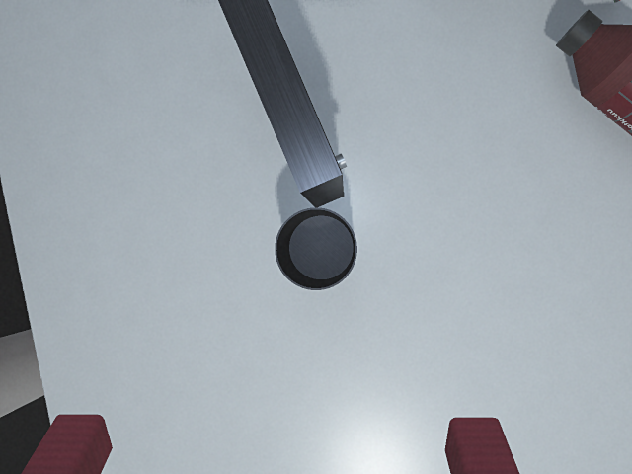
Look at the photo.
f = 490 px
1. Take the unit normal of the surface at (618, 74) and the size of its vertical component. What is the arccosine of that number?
39 deg
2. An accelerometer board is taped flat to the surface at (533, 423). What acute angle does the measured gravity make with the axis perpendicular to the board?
0 deg
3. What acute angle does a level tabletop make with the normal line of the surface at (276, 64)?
90 deg
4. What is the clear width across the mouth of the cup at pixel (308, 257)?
5 centimetres
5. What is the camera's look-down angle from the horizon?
86 deg
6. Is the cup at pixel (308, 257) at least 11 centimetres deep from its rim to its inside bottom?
No
